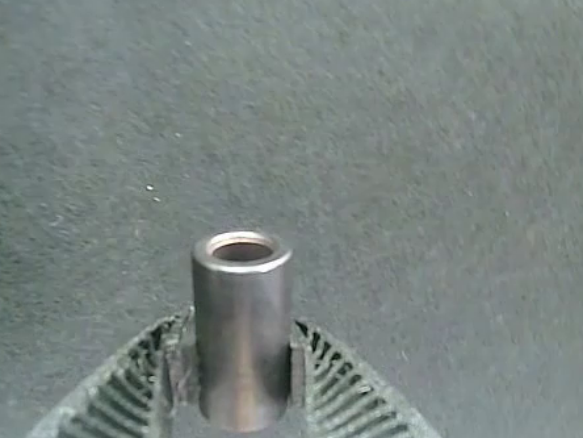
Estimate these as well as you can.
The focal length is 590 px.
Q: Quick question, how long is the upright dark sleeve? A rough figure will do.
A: 4 cm.
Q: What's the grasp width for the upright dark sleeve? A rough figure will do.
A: 2 cm.
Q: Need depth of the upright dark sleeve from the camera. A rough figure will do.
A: 11 cm.
